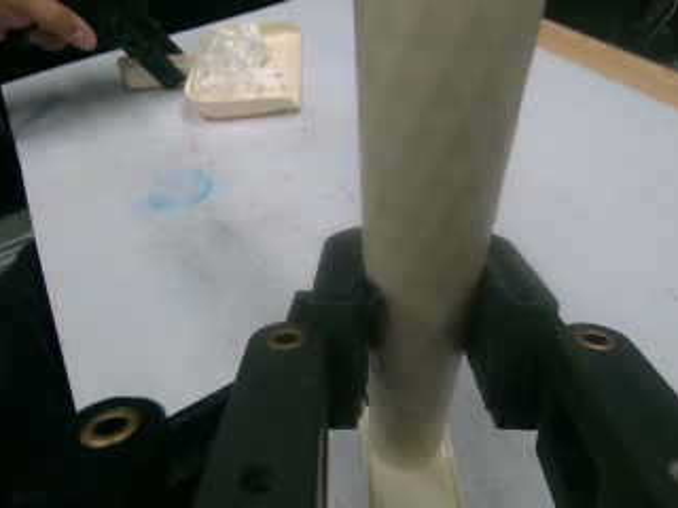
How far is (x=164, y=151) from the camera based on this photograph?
0.404m

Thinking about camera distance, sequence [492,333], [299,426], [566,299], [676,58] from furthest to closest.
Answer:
[676,58]
[566,299]
[492,333]
[299,426]

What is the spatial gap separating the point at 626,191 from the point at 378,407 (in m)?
0.293

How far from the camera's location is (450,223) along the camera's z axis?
0.074 meters

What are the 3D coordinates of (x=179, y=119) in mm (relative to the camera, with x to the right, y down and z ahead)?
(-146, -124, 437)

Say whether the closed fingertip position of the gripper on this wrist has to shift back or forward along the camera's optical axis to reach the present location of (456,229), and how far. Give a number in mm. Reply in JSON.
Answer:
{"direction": "back", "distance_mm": 36}

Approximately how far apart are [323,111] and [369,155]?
0.370 meters

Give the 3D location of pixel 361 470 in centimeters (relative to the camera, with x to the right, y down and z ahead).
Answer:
(1.1, 10.1, 21.4)

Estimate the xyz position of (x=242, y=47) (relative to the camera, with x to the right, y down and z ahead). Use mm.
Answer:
(-94, -205, 464)

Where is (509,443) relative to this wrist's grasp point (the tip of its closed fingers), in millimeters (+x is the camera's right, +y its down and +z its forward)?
(61, 81, 95)

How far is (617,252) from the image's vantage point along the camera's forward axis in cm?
28.1

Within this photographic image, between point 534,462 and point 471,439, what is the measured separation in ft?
0.096

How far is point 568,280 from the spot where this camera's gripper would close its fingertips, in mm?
203

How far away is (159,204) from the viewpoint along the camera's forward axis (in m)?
0.358

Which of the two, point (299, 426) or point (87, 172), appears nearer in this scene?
point (299, 426)

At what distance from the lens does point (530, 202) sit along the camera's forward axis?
319mm

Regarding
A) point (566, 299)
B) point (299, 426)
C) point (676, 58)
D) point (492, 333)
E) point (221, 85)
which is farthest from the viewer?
point (676, 58)

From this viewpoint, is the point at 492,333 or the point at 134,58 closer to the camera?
the point at 492,333

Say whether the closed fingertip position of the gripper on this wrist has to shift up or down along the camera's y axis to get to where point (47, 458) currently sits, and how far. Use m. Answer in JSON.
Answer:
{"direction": "down", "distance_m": 0.017}

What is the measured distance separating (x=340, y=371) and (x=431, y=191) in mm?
34

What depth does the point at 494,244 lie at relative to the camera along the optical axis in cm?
9.4

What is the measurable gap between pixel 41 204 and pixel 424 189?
1.267 feet

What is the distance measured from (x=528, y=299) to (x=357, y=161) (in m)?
0.305

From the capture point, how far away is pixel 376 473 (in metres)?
0.150

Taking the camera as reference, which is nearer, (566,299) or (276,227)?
(566,299)

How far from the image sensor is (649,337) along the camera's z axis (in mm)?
240

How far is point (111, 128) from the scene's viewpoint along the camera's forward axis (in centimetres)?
43.7
